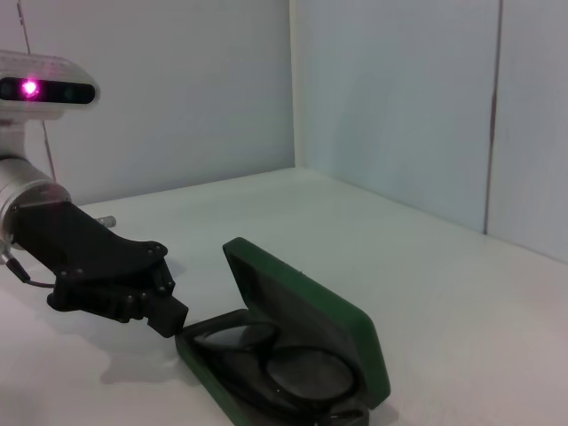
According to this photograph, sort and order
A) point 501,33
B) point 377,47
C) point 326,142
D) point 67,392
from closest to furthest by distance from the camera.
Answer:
1. point 67,392
2. point 501,33
3. point 377,47
4. point 326,142

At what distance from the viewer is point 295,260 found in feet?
2.009

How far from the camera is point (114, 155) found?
2.746 feet

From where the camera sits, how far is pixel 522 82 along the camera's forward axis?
1.752ft

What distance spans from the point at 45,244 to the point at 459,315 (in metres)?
0.345

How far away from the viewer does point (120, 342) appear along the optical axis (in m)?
0.468

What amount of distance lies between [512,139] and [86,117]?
1.916ft

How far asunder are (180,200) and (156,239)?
15.5 cm

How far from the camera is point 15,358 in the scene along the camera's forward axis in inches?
17.62

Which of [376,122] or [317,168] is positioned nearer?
[376,122]

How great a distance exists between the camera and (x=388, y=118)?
73.3cm

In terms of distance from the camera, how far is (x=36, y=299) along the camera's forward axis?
542 mm

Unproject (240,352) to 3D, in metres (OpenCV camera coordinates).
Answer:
(-0.036, 0.101, 0.392)

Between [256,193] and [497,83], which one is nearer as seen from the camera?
[497,83]

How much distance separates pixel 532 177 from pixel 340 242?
224 mm

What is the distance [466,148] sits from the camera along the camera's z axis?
0.619 m

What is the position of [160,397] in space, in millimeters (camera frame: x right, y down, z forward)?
(-95, 134, 398)
